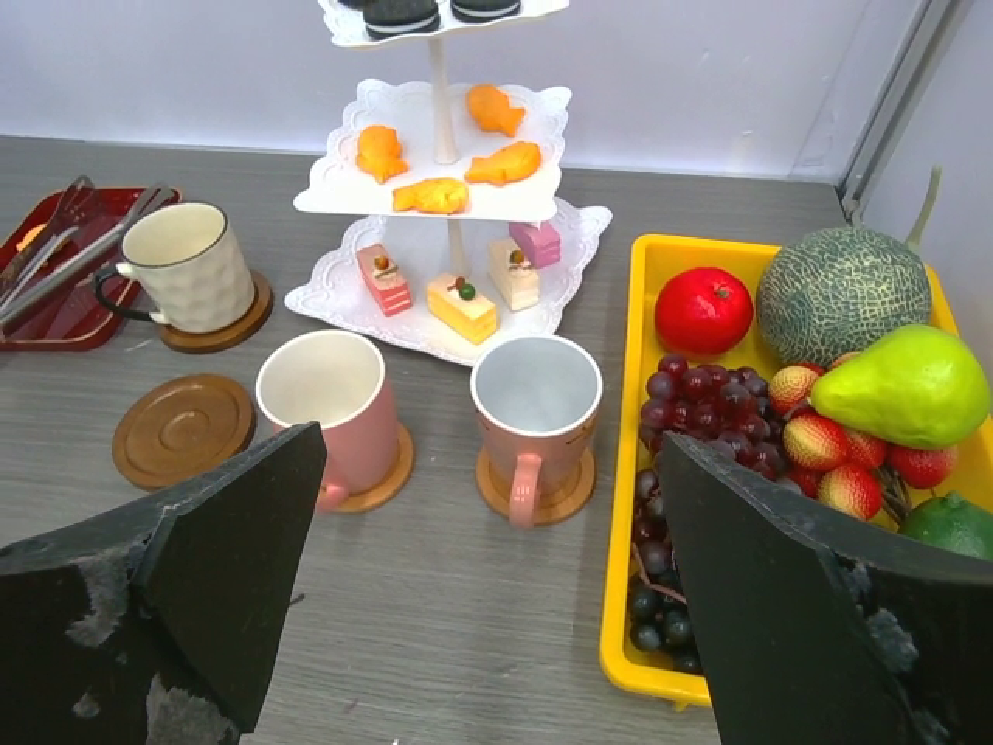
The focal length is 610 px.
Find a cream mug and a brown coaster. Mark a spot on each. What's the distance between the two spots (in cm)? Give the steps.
Cream mug: at (174, 275), depth ≈ 48.7 cm
Brown coaster: at (183, 342), depth ≈ 54.2 cm
Offset across the image ≈ 5.5 cm
Depth offset = 54.2 − 48.7 = 5.5 cm
Straight-line distance = √(offset across the image² + depth offset²) = √(5.5² + 5.5²) = 7.8 cm
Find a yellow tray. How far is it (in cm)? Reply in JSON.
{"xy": [660, 256], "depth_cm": 53.9}
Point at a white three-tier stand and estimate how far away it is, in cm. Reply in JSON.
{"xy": [439, 135], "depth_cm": 47.8}
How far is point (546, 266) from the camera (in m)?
0.59
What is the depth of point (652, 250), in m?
0.54
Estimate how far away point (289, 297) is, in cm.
55.5
